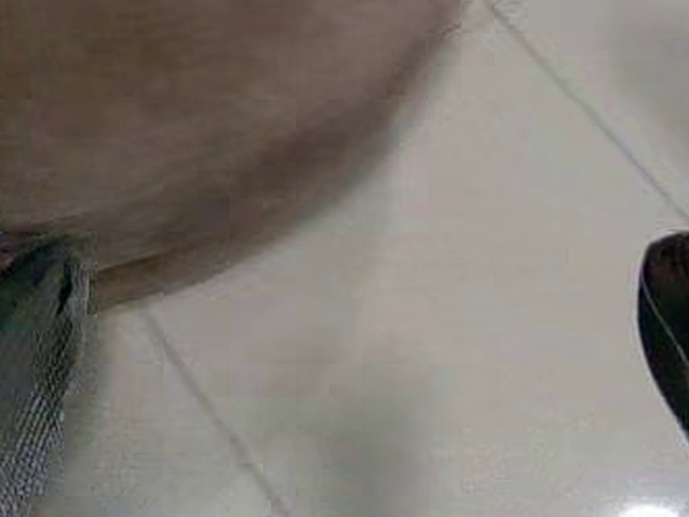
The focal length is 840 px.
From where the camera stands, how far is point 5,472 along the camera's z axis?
3.03 inches

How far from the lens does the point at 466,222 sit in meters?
0.92

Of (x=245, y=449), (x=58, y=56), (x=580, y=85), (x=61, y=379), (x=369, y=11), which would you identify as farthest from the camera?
(x=580, y=85)

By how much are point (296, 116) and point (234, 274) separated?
353mm

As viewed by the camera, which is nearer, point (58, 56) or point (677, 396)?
point (677, 396)

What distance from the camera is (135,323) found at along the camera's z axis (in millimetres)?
838

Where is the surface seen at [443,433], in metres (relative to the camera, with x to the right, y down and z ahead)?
(0.098, 0.170, 0.855)

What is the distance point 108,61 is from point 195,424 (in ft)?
1.43

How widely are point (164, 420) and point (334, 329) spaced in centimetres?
19.1

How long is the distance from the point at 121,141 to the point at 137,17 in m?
0.08

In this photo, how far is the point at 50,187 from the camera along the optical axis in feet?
1.58

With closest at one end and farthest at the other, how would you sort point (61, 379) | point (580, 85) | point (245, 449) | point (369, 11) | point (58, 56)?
point (61, 379), point (58, 56), point (369, 11), point (245, 449), point (580, 85)

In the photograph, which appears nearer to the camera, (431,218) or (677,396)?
(677,396)

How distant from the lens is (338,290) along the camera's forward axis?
0.88 m

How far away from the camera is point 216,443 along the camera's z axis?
0.82 meters

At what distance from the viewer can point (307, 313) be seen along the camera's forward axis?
86.9 cm

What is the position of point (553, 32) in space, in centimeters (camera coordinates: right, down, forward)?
(25.4, -27.7, 101.5)

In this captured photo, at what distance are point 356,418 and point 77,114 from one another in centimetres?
47.2

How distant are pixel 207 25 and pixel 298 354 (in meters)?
0.43

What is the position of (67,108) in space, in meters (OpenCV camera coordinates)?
(-0.161, -0.087, 0.473)

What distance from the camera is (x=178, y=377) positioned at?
829 millimetres

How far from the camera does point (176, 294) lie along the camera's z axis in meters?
0.85

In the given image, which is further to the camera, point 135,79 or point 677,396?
point 135,79
